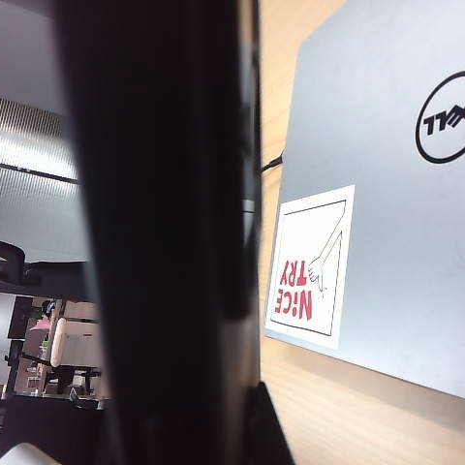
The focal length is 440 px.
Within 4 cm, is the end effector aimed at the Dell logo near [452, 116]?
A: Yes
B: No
B: No
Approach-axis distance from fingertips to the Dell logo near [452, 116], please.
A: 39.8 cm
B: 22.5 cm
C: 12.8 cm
C: 12.8 cm
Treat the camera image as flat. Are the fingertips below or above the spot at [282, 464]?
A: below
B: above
B: above
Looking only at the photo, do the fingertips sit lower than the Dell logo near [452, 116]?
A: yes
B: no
A: yes
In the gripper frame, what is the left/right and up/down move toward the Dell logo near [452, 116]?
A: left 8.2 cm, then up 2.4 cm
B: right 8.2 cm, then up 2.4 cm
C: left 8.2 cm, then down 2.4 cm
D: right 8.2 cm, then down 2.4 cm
B: right 8.2 cm, then up 2.4 cm
